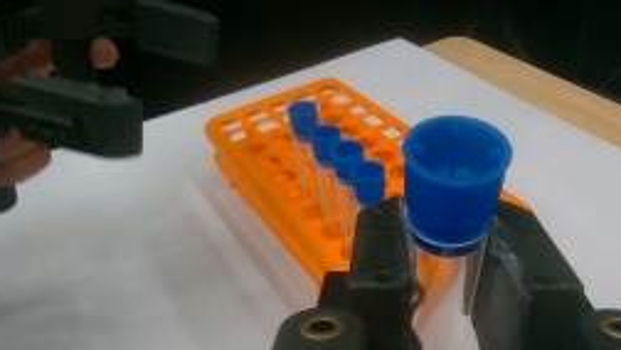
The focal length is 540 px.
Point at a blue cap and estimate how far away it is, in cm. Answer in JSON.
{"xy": [459, 183], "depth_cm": 7.0}
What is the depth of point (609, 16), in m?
1.481
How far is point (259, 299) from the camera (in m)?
0.342
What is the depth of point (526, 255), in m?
0.078
